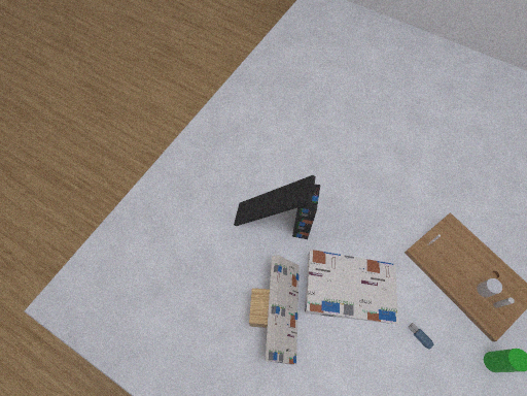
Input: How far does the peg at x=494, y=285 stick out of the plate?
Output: 3.5 cm
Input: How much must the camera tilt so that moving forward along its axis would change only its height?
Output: 26 deg
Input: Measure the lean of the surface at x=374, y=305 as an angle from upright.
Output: 79 deg
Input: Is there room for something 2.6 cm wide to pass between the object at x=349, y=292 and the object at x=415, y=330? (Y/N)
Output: N
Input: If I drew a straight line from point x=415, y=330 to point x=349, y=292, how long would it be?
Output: 13.4 cm
